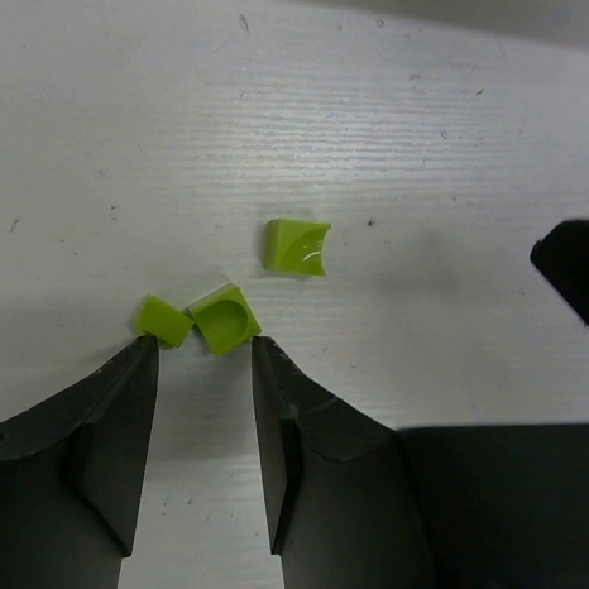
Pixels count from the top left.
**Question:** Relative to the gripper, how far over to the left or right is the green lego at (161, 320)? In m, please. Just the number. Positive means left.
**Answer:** +0.015

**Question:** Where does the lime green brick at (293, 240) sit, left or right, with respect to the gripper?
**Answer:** right

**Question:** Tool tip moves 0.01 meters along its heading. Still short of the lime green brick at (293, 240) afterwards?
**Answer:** yes

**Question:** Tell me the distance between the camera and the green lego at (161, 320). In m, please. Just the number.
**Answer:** 0.147

